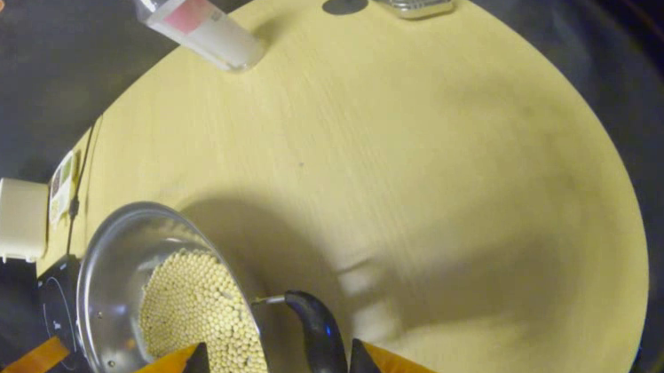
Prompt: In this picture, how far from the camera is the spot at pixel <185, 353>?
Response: 4.0 inches from the camera.

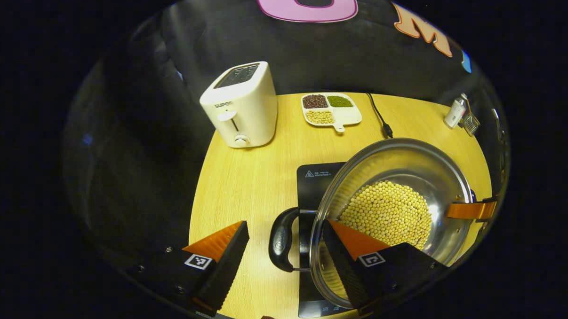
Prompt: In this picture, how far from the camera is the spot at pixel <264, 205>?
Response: 10.4 inches from the camera.

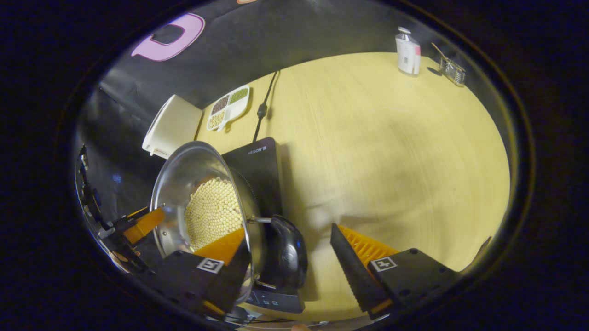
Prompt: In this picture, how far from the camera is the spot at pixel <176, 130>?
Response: 13.4 inches from the camera.

